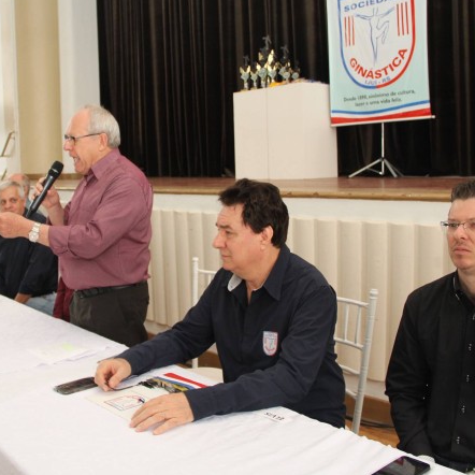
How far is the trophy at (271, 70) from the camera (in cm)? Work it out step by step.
Endpoints: (270, 50), (275, 84)
Physical size: about 29.3 cm
Apparent size = sqrt((275 - 270)^2 + (84 - 50)^2) = 34 px
Focal length: about 630 px
Depth = focal length * physical size / apparent size = 630 * 29.3 / 34 = 542.9 cm
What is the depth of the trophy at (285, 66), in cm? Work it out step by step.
Endpoints: (284, 45), (284, 82)
Physical size: about 32.0 cm
Apparent size = 82 - 45 = 37 px
Depth = focal length * physical size / apparent size = 630 * 32.0 / 37 = 544.9 cm
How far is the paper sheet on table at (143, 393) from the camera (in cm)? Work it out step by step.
Endpoints: (89, 397), (207, 385)
Physical size: about 28.6 cm
Apparent size = sqrt((207 - 89)^2 + (397 - 385)^2) = 119 px
Depth = focal length * physical size / apparent size = 630 * 28.6 / 119 = 151.4 cm
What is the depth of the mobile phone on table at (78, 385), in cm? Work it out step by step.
Endpoints: (55, 391), (94, 380)
Physical size: about 10.1 cm
Apparent size = sqrt((94 - 55)^2 + (391 - 380)^2) = 41 px
Depth = focal length * physical size / apparent size = 630 * 10.1 / 41 = 155.2 cm
